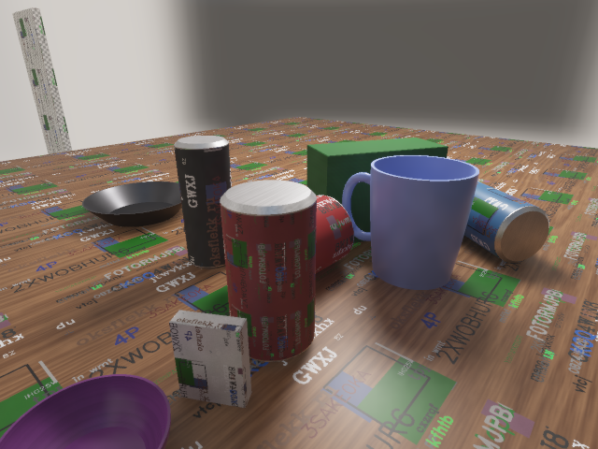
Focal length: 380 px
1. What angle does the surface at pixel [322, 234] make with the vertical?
roughly 28°
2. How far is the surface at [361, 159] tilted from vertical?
roughly 0°
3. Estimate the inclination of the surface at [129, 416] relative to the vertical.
roughly 43°
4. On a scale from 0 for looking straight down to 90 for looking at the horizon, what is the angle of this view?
roughly 67°
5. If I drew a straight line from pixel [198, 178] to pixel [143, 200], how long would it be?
roughly 0.281 meters
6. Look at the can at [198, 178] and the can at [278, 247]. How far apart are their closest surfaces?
roughly 0.094 meters
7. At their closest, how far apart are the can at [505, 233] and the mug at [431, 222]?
roughly 0.043 meters
